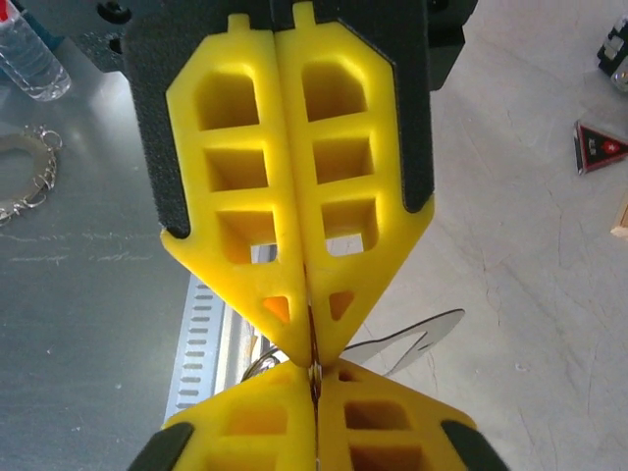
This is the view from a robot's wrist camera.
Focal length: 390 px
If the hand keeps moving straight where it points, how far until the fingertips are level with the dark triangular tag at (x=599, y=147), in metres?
Around 0.330m to go.

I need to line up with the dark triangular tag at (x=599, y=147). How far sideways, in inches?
Should be 11.7in right.

